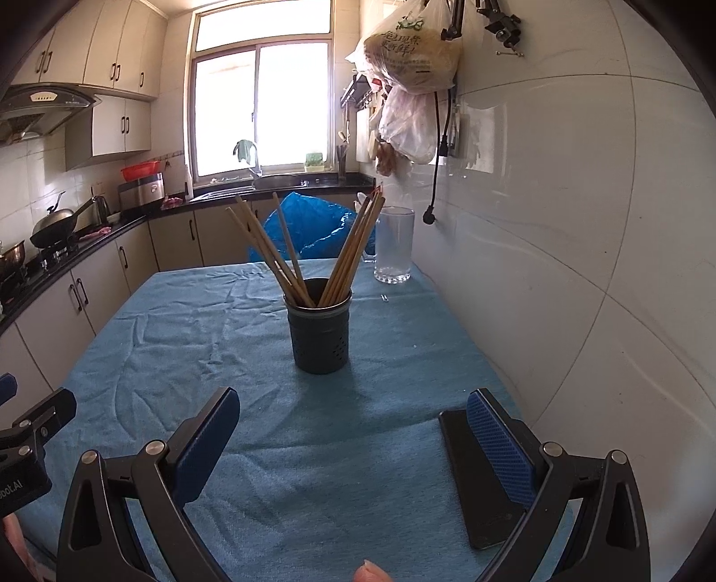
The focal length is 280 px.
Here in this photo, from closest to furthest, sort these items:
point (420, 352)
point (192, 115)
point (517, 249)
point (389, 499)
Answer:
point (389, 499) < point (420, 352) < point (517, 249) < point (192, 115)

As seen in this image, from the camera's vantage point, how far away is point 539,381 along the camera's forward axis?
377 mm

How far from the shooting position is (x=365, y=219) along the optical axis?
314 mm

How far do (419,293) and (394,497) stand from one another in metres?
0.398

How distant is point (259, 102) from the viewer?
155.8 cm

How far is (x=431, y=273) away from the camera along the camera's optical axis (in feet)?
2.714

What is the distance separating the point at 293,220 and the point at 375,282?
45.0cm

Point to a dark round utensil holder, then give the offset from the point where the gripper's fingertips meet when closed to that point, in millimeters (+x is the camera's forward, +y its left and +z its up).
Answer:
(320, 331), offset (179, 37, 13)

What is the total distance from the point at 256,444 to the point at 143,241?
5.484 feet

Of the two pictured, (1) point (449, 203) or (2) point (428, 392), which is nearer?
(2) point (428, 392)

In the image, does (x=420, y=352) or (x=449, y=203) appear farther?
(x=449, y=203)

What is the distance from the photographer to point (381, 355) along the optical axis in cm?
37.8

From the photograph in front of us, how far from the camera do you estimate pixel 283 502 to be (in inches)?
7.76

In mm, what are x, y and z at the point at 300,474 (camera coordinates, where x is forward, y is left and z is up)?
(225, 49, -156)

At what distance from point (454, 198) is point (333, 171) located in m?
1.508

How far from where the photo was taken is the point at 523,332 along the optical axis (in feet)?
1.382

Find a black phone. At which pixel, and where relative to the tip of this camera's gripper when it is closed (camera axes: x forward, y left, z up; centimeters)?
[481,475], offset (8.1, -12.5, -12.4)

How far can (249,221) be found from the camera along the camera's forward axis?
0.270 meters

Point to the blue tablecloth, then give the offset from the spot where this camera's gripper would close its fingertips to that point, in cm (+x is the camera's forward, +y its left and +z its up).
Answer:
[188,340], offset (26.0, 26.8, -1.2)

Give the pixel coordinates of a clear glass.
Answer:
[394, 243]

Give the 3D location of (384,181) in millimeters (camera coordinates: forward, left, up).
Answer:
(1249, -157, 637)
